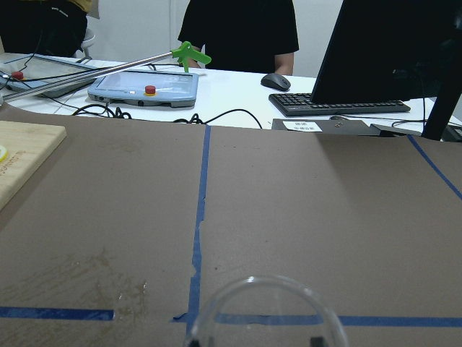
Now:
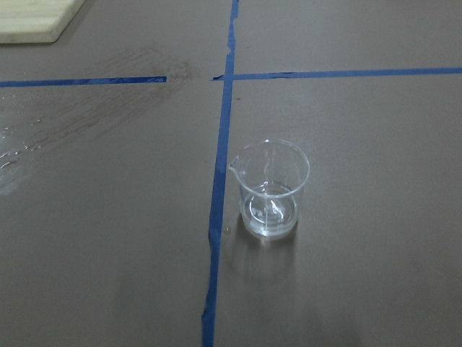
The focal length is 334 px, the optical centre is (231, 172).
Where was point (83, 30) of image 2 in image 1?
[19, 220]
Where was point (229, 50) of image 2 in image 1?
[194, 272]
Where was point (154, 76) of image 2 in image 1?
[97, 310]
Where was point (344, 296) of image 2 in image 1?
out of view
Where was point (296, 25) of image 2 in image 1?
[268, 240]
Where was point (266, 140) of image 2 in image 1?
out of view
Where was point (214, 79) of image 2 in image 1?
[174, 319]
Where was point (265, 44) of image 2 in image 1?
[235, 265]
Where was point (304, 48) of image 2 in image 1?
[280, 276]
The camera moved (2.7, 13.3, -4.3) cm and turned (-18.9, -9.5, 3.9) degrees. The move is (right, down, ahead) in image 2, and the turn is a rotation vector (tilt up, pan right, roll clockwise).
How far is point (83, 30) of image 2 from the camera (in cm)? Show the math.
Match in image 1: (19, 220)
Lens distortion: small
With the camera's turn undone = (19, 220) rotated by (18.9, 9.5, -3.9) degrees = (90, 121)
Shift in y = 121 - 30 = 91 px
Pixels from centre = 121 - 172 = -51 px
Depth = (focal length * move down - pixels from centre * move ahead) / shift = (334 * 13.3 - (-51) * (-4.3)) / 91 = (4442.2 - 219.3) / 91 = 4222.9 / 91 = 46.4 cm
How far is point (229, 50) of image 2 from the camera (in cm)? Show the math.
Match in image 1: (194, 272)
Lens distortion: small
With the camera's turn undone = (194, 272) rotated by (18.9, 9.5, -3.9) degrees = (253, 159)
Shift in y = 159 - 50 = 109 px
Pixels from centre = 159 - 172 = -13 px
Depth = (focal length * move down - pixels from centre * move ahead) / shift = (334 * 13.3 - (-13) * (-4.3)) / 109 = (4442.2 - 55.9) / 109 = 4386.3 / 109 = 40.2 cm
